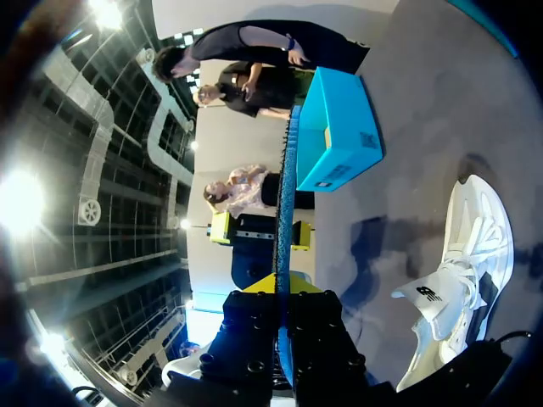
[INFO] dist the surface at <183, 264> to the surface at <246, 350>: 6.816 metres
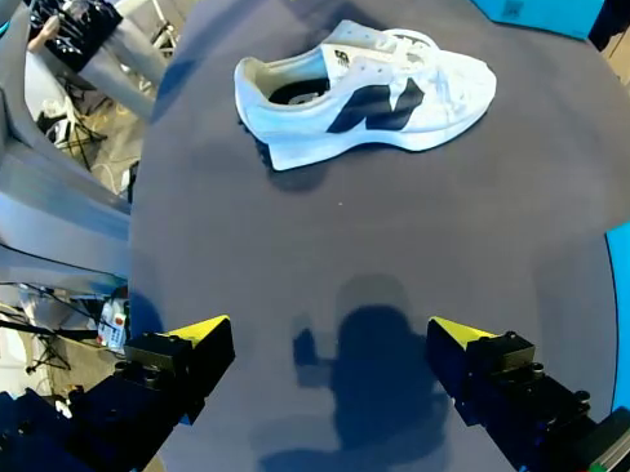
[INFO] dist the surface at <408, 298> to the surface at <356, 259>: 0.063 metres
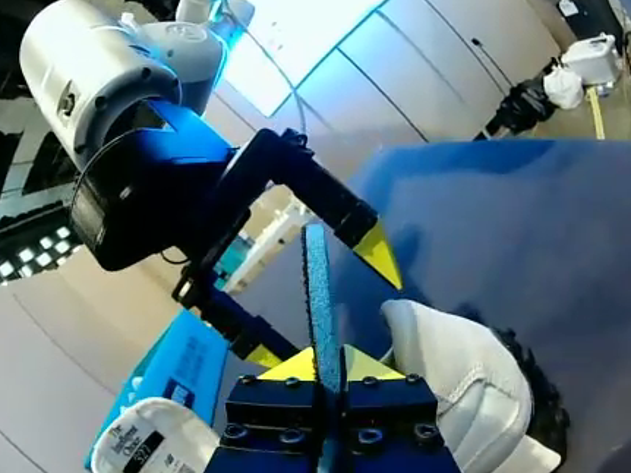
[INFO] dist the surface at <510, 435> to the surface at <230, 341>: 0.171 metres
